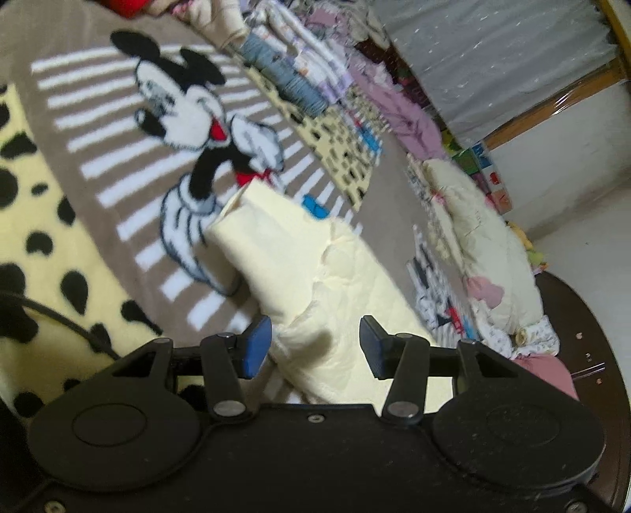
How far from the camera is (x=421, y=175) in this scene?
117.1 centimetres

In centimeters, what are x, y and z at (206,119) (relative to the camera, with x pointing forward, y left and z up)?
(24.0, 10.3, 12.5)

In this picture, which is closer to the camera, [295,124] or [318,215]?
[318,215]

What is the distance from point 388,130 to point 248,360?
122.3cm

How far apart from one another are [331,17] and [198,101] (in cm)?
125.0

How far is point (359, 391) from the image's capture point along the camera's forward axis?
22.4 centimetres

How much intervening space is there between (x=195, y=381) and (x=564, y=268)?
1.97m

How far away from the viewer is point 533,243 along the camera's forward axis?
66.17 inches

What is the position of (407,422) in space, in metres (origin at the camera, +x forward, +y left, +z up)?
(0.055, -0.020, -0.037)

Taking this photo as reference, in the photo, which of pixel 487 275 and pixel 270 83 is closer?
pixel 270 83

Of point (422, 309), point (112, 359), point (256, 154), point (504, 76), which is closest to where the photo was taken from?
point (112, 359)

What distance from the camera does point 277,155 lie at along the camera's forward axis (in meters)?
0.32

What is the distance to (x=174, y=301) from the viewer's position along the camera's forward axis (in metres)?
0.15

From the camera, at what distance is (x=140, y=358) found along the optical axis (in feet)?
0.26

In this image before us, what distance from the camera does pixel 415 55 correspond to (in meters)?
1.32

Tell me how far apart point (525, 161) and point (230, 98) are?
193.9cm

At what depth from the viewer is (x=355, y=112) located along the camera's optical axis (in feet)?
2.58

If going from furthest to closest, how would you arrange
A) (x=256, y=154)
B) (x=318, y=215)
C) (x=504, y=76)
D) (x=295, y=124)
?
(x=504, y=76) → (x=295, y=124) → (x=318, y=215) → (x=256, y=154)

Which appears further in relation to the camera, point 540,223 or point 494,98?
point 540,223

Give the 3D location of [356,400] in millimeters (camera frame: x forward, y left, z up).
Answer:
(216, -32, -119)

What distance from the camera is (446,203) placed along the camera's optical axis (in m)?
1.09

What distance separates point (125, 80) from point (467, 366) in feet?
0.95

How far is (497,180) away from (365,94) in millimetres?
1088
